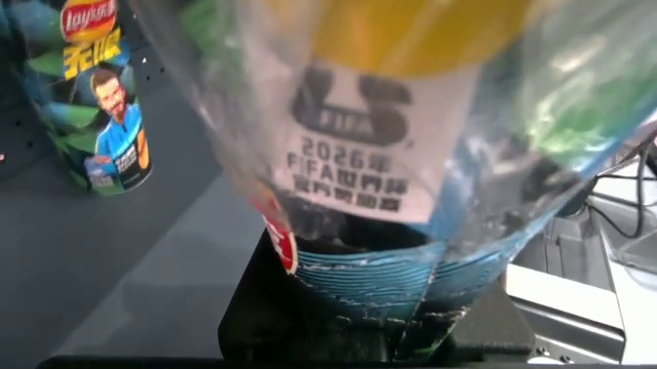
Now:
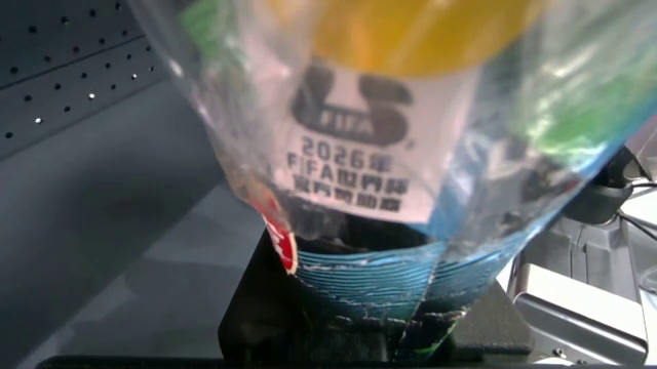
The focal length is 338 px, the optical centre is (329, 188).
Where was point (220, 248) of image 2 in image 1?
[182, 289]
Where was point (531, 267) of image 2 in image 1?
[509, 267]
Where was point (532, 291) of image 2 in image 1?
[510, 291]
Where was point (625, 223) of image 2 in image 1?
[595, 214]
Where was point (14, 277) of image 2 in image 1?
out of view
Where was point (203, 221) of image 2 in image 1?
[163, 262]
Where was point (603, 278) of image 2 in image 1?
[582, 273]
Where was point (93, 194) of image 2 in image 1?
[41, 245]
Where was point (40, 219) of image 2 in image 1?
out of view
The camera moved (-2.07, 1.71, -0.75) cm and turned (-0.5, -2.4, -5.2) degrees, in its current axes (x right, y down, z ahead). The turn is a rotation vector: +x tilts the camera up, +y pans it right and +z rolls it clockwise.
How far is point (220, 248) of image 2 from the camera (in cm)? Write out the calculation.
In image 1: (182, 289)
Lens distortion: small
Corrected for the turn = (182, 289) rotated by (0.5, 2.4, 5.2) degrees = (191, 271)
Parallax in x = 191 - 220 = -29 px
Pixels from centre = 191 - 329 = -138 px
Depth = (focal length * move right - pixels from centre * move ahead) / parallax = (338 * (-2.07) - (-138) * (-0.75)) / (-29) = (-699.66 - 103.5) / (-29) = -803.16 / (-29) = 27.7 cm
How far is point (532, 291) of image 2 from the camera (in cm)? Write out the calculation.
In image 1: (510, 291)
Lens distortion: small
Corrected for the turn = (510, 291) rotated by (0.5, 2.4, 5.2) degrees = (518, 307)
Parallax in y = 307 - 291 = 16 px
Pixels from centre = 307 - 188 = 119 px
Depth = (focal length * move down - pixels from centre * move ahead) / parallax = (338 * 1.71 - 119 * (-0.75)) / 16 = (577.98 - (-89.25)) / 16 = 667.23 / 16 = 41.7 cm
